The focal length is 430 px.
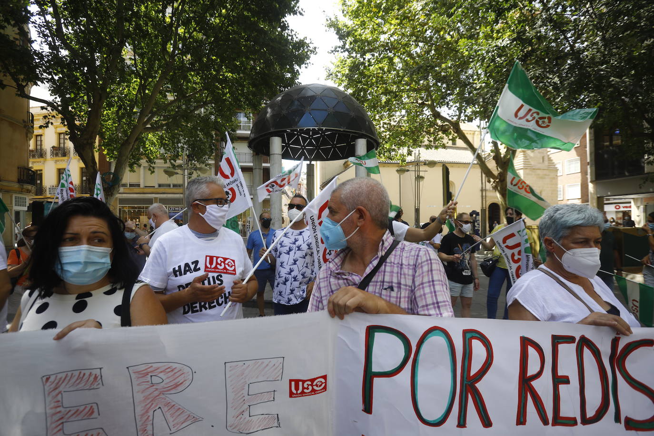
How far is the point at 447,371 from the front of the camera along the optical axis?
180 cm

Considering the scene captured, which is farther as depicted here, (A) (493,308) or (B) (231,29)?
(B) (231,29)

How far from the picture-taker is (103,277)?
192 cm

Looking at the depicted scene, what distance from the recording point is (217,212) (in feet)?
9.36

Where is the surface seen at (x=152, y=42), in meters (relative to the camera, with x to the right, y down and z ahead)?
(-5.62, -5.65, 13.71)

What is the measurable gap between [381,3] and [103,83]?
1020 centimetres

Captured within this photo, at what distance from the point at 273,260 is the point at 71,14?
10531mm

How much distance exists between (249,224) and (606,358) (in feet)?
109

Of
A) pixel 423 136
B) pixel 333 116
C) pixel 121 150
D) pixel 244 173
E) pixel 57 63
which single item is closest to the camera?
pixel 333 116

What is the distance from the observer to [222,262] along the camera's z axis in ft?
9.05

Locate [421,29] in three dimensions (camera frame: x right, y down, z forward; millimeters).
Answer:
(3565, -7121, 16062)

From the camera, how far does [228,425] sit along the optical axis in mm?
1620

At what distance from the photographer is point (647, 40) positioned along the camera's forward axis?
8.88 metres

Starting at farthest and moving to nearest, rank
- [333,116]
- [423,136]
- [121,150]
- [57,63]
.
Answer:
[423,136] > [121,150] > [57,63] > [333,116]

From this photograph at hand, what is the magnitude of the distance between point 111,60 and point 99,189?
346 inches

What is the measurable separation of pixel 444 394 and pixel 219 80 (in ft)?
45.8

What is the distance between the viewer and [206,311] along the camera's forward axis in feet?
8.78

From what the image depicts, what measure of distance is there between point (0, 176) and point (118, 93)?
11331mm

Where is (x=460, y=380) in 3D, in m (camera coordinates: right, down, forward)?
(0.56, 0.68, 1.80)

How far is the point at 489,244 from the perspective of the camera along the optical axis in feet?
22.6

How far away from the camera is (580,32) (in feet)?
33.7

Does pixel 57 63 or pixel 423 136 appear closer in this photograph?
pixel 57 63

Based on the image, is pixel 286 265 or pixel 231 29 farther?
pixel 231 29
